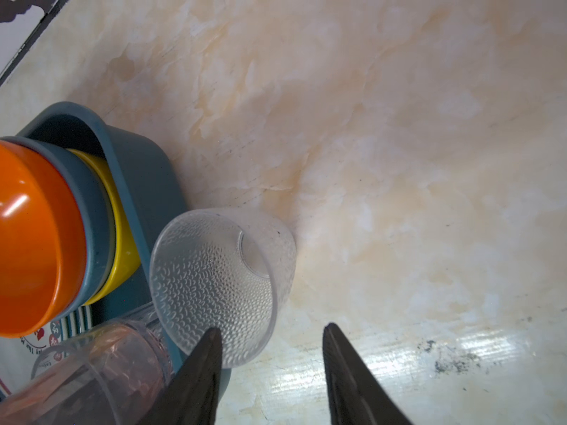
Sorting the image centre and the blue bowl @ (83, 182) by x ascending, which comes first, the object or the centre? the object
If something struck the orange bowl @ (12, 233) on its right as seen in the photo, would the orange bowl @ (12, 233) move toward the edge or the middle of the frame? the edge
